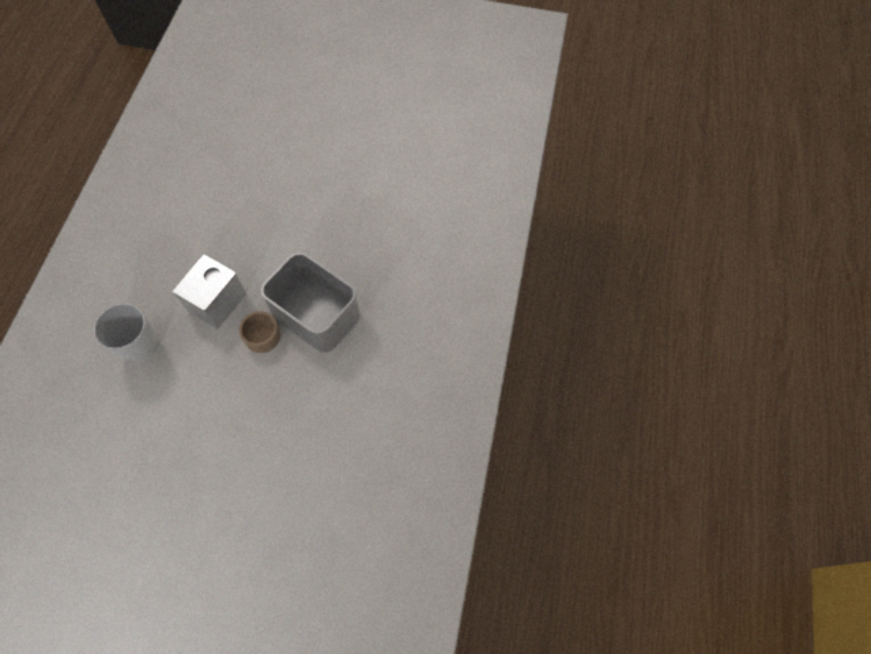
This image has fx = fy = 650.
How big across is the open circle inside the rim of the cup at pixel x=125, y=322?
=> 7 centimeters
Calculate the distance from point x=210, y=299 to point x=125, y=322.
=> 14 centimeters
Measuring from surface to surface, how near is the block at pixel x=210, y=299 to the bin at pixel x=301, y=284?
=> 5 centimeters
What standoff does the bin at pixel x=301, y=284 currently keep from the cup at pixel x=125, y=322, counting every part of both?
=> 17 centimeters
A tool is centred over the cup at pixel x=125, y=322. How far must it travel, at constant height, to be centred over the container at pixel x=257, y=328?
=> 19 centimeters
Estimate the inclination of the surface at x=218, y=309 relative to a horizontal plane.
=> 90°
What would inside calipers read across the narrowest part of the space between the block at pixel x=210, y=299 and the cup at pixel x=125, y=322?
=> 5 centimeters
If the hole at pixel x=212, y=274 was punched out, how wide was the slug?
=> 3 centimeters
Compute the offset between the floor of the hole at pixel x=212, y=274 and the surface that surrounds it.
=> 1 centimeter
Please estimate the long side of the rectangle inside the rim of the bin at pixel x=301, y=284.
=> 12 centimeters
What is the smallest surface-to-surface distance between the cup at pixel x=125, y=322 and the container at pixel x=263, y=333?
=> 13 centimeters
